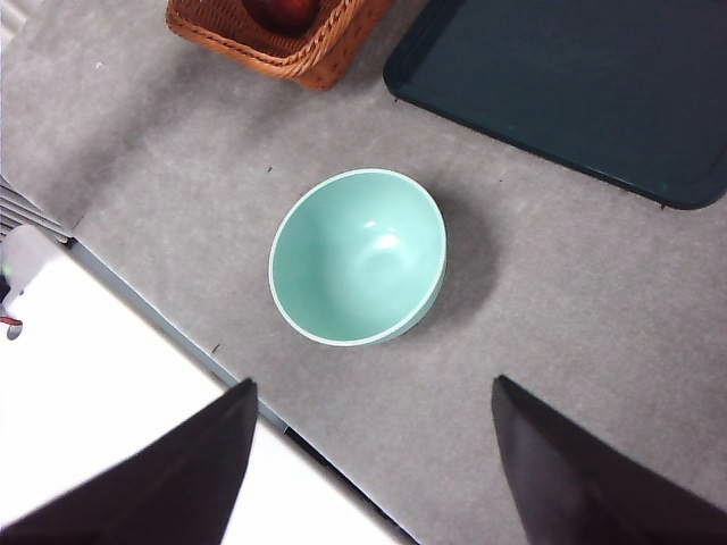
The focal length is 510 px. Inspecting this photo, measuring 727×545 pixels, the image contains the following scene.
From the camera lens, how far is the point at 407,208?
352 mm

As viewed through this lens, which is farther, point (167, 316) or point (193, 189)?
point (193, 189)

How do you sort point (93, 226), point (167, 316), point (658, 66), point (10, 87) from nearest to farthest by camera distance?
1. point (658, 66)
2. point (167, 316)
3. point (93, 226)
4. point (10, 87)

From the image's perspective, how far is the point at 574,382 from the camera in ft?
1.003

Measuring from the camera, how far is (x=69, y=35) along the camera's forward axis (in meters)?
0.624

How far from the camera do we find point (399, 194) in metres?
0.346

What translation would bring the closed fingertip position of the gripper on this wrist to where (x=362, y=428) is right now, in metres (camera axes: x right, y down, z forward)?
(-0.007, 0.075, 0.217)

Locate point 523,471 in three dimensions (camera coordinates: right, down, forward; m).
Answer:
(0.030, 0.040, 0.101)

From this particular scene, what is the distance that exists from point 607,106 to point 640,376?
18.3cm

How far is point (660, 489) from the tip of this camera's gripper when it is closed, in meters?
0.064

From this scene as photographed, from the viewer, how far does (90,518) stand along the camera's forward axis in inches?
2.75

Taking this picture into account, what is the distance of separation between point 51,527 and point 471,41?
42.6cm

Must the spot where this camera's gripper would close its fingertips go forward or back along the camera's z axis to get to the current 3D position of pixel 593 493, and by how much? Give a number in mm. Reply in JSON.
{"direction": "back", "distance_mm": 48}

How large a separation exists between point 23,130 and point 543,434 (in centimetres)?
68.8

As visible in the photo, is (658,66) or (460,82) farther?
(460,82)

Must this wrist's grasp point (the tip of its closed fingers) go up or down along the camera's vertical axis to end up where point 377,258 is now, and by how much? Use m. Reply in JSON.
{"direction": "up", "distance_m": 0.039}

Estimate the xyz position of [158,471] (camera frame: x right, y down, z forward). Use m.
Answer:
(-0.034, 0.032, 0.081)

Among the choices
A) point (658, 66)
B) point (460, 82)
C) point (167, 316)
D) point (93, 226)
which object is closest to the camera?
point (658, 66)

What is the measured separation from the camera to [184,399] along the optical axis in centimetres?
39.4

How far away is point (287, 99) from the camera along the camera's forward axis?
464 millimetres

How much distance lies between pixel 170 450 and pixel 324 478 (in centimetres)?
26.9

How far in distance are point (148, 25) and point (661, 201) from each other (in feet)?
1.806

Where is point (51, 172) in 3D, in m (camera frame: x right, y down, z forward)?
(-0.340, -0.105, 0.545)

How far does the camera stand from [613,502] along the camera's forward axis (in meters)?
0.071

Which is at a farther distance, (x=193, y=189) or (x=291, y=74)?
(x=193, y=189)

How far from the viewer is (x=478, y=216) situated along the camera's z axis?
36.3cm
